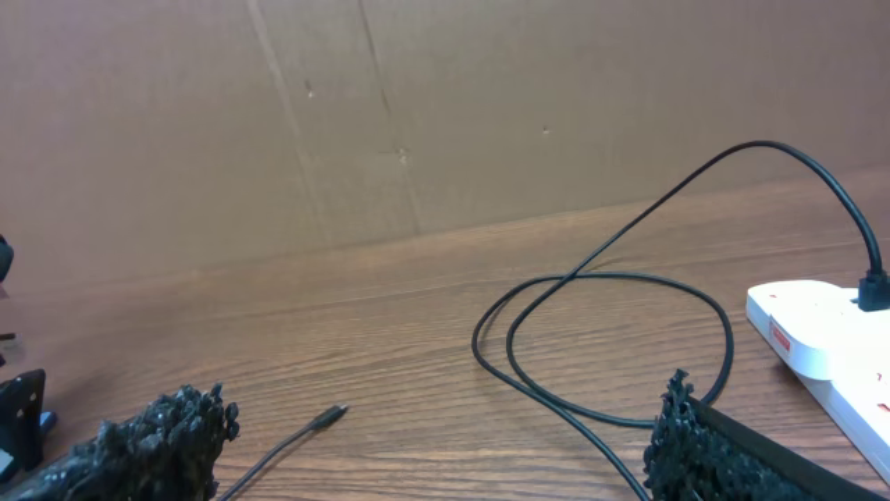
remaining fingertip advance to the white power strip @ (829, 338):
5.5 inches.
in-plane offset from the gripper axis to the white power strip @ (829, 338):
Right 8.7 inches, down 3.2 inches.
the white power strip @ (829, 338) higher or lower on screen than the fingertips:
Higher.
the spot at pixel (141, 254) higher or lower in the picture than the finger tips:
Higher.
